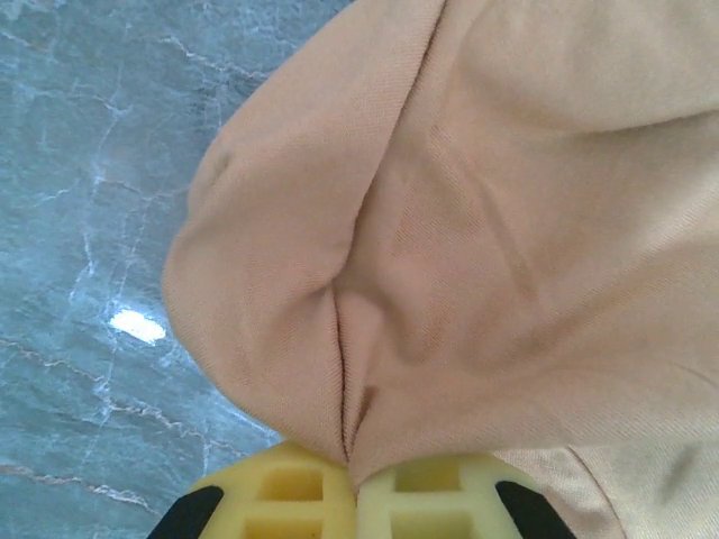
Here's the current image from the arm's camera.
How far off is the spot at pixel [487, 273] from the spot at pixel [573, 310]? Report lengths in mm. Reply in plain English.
The direct distance between the spot at pixel [573, 310] and the spot at pixel [487, 273] works out to 21 mm.
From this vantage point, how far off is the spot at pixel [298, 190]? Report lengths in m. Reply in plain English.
From where the picture was taken, the spot at pixel [298, 190] is about 0.09 m away.
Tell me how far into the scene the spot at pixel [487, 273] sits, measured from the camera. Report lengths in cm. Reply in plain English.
In camera coordinates, the spot at pixel [487, 273] has a depth of 10 cm.
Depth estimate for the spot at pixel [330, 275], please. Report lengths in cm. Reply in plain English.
The camera sees the spot at pixel [330, 275] at a depth of 10 cm.
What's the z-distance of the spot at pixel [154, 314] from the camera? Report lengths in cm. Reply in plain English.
The camera is separated from the spot at pixel [154, 314] by 11 cm.
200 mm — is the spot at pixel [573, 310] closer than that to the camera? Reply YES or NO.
YES
